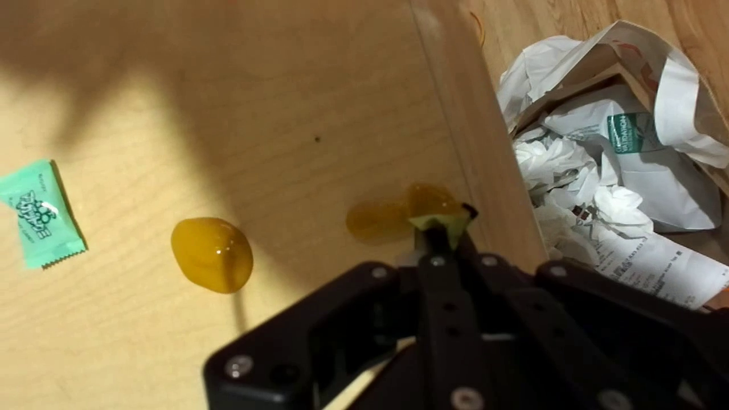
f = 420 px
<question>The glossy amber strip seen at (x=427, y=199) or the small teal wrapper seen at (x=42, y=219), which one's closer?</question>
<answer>The glossy amber strip</answer>
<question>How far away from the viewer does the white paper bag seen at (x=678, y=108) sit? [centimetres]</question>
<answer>About 36.9 centimetres</answer>
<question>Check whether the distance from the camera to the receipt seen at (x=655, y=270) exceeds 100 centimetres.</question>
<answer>Nope</answer>
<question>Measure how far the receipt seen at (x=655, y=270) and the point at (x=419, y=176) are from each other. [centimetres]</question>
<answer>About 45.0 centimetres</answer>
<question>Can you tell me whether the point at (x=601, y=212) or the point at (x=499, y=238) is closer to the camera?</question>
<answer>The point at (x=499, y=238)</answer>
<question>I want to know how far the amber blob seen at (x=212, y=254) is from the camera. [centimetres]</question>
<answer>About 21.3 centimetres</answer>
